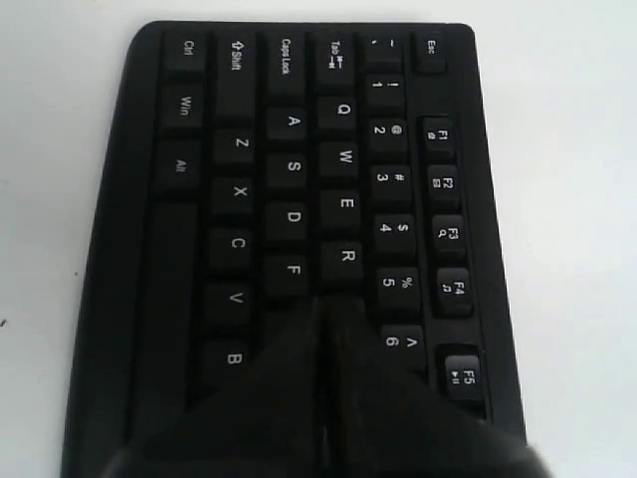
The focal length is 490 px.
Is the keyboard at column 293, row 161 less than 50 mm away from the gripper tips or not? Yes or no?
no
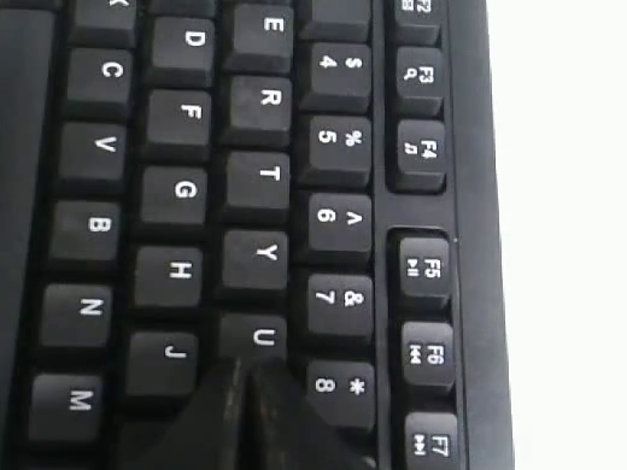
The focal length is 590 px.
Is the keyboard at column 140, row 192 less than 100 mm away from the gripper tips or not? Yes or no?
yes
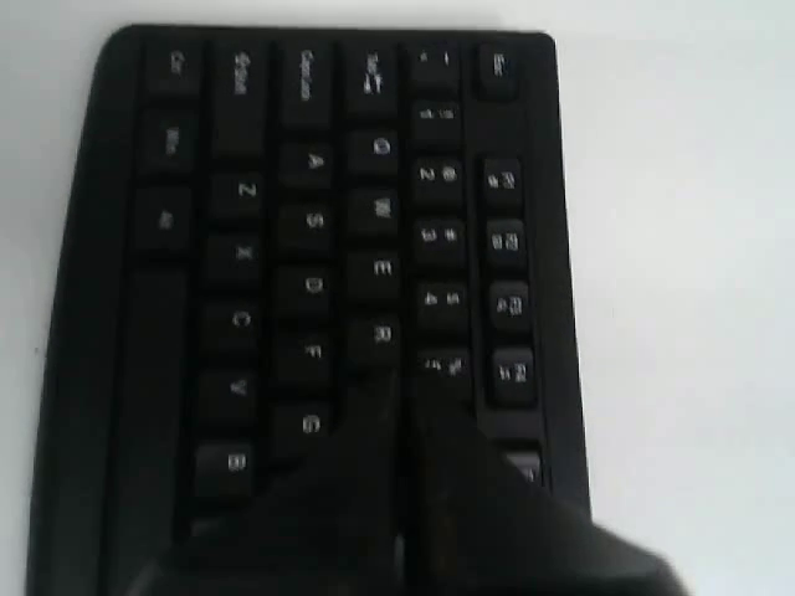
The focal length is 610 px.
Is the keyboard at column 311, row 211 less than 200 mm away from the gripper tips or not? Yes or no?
yes
